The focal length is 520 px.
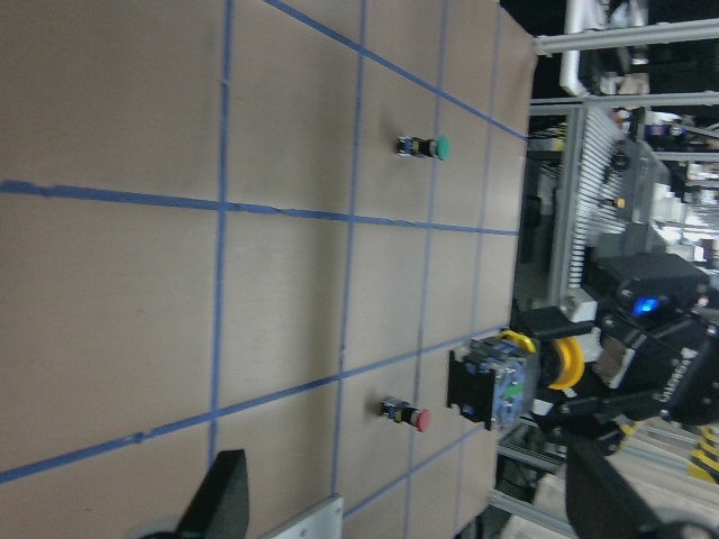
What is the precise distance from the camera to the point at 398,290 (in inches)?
35.74

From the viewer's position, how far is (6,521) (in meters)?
0.44

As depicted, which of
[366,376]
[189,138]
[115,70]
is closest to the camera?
[115,70]

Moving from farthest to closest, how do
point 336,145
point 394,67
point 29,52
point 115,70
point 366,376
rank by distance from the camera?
1. point 366,376
2. point 394,67
3. point 336,145
4. point 115,70
5. point 29,52

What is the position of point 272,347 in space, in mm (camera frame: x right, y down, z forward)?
(-117, 99, 676)

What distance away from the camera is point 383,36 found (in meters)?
0.78

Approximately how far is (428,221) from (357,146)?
0.25 meters

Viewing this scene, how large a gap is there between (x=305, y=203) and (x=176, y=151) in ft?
0.66

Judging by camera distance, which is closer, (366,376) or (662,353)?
(662,353)

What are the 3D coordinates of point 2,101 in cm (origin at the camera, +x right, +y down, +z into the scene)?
(-27.6, -13.1, 39.8)

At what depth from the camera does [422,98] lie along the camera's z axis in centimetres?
89.2

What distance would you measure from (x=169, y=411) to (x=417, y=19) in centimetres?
69.2

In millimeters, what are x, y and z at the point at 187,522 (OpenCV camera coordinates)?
(-37, 54, 111)

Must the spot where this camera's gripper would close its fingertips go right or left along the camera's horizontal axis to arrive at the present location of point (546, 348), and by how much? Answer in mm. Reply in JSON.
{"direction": "right", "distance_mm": 104}

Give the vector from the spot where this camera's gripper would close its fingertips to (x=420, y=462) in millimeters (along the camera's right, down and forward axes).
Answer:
(107, 334, 911)

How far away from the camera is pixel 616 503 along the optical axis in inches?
4.55

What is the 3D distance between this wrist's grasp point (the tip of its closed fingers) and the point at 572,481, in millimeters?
48

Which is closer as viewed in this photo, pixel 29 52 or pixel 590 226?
pixel 29 52

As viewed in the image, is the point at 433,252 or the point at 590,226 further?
the point at 590,226

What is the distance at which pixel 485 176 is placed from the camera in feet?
3.73

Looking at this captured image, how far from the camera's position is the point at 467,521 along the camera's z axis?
1.34 metres

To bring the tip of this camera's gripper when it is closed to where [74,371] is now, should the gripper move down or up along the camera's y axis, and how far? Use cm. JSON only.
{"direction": "down", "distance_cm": 3.3}

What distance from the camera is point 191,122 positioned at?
53.4 cm

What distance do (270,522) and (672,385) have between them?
574 mm

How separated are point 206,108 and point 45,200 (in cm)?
18.8

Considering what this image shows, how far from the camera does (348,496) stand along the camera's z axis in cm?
86.9

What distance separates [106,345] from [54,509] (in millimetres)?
154
